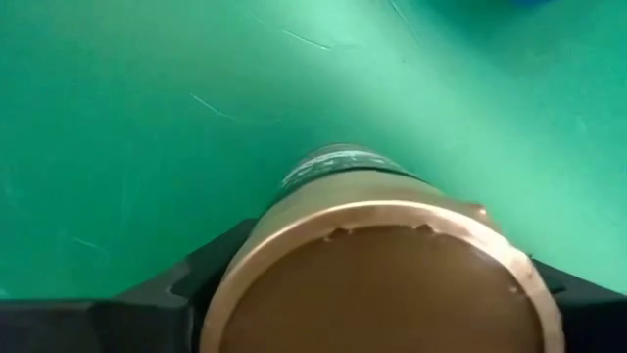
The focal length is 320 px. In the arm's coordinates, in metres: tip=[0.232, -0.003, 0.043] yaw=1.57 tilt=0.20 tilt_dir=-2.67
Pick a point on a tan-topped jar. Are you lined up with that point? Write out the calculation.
Tan-topped jar: at (382, 270)
Spot straight below the gripper: (349, 232)
Gap right in the picture ≈ 0.006 m
Gap up in the picture ≈ 0.011 m (measured parallel to the ground, though from here the point appears below the landing spot)
Picture right, in the arm's axes = (cos(yaw), sin(yaw)) = (cos(1.57), sin(1.57)) = (0.001, 1.000)
Picture up, in the arm's axes = (-sin(yaw), cos(yaw)) = (-1.000, 0.001)
Move = gap right * picture right + gap up * picture up = 0.006 * (0.001, 1.000) + 0.011 * (-1.000, 0.001) = (-0.011, 0.006) m
Goal = tip + move = (0.232, -0.003) + (-0.011, 0.006) = (0.221, 0.003) m
Length of the move = sqrt((-0.011)^2 + 0.006^2) = 0.013 m
Lined up (within 0.02 m)? 0.013 < 0.02, so yes
